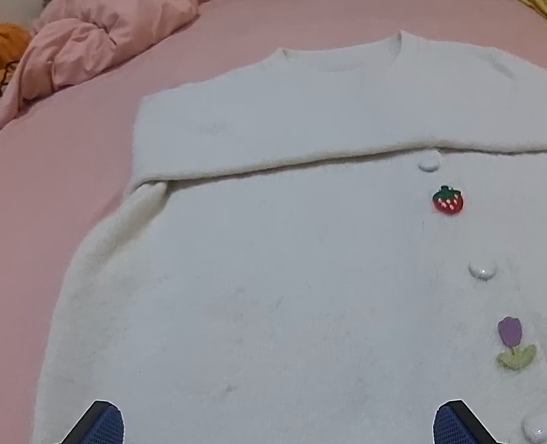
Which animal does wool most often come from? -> Sheep
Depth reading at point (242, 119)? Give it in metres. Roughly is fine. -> 0.33 meters
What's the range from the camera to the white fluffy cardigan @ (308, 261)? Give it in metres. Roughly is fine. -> 0.20 meters
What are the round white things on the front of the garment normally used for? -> They look like buttons, which are used to fasten clothing closed.
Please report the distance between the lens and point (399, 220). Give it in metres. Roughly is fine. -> 0.21 meters
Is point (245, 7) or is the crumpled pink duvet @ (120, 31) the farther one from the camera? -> Point (245, 7)
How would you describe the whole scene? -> A fuzzy white piece of clothing lies on pink bedding, with a strawberry and a purple flower decorating its front near a line of pale buttons. Some crumpled pink fabric is bunched up in the top left corner beside something orange. Two dark rounded tips poke in at the bottom edge, probably the gripper's fingers.
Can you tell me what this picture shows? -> A soft white garment with buttons and small decorations is laid out on a pink surface, with its upper part folded over.
